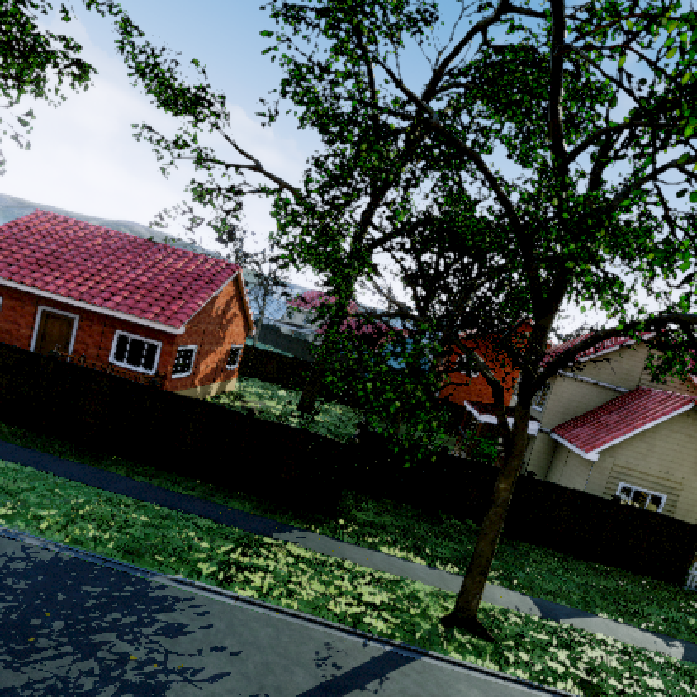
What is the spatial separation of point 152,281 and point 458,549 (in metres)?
17.2

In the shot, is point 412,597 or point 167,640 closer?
point 167,640

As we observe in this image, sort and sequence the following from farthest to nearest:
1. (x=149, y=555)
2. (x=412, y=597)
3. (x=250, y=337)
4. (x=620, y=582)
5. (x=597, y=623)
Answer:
(x=250, y=337) → (x=620, y=582) → (x=597, y=623) → (x=412, y=597) → (x=149, y=555)

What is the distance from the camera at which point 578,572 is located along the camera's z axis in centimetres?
1603

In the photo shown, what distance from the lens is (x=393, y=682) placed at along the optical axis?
29.1 feet

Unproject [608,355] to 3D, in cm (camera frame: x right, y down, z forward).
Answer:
(1305, 49, 2594)

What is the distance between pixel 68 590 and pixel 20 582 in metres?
0.80

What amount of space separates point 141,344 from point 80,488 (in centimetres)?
994

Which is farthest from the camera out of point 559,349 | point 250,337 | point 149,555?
point 250,337

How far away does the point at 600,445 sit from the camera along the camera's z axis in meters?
21.0

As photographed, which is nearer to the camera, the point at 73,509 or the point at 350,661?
the point at 350,661

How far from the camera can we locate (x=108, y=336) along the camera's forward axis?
22676 mm

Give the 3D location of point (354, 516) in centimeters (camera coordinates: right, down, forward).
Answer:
(21, 528, 1598)

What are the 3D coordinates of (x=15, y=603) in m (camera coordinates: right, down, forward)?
(-5.51, 4.28, 8.63)

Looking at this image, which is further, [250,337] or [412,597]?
[250,337]

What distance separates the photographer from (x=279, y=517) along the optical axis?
14.5 metres

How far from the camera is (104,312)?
22008 mm

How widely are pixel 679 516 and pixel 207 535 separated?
1933 centimetres

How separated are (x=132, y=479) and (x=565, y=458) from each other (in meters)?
19.1

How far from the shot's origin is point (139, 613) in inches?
360

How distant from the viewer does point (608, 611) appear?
545 inches

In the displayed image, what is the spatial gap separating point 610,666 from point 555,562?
18.8 feet

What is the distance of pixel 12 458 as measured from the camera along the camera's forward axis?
14209 millimetres
